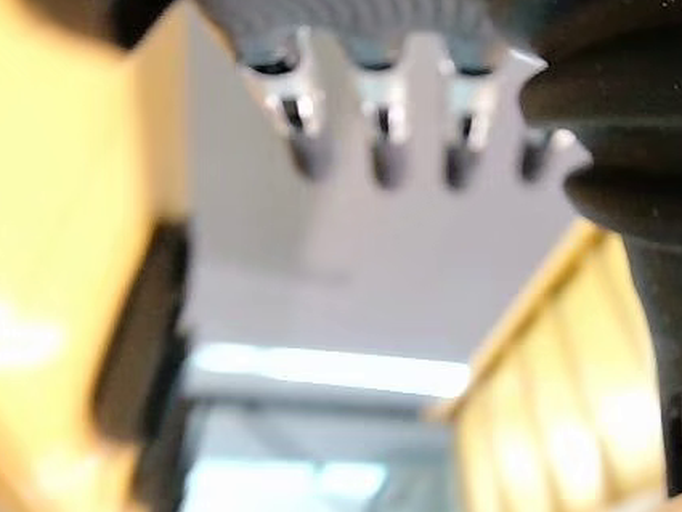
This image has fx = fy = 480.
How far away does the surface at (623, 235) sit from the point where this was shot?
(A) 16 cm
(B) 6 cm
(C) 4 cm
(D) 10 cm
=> (B)
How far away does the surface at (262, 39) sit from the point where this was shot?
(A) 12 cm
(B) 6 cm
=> (A)
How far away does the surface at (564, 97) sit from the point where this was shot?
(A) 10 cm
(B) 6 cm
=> (B)
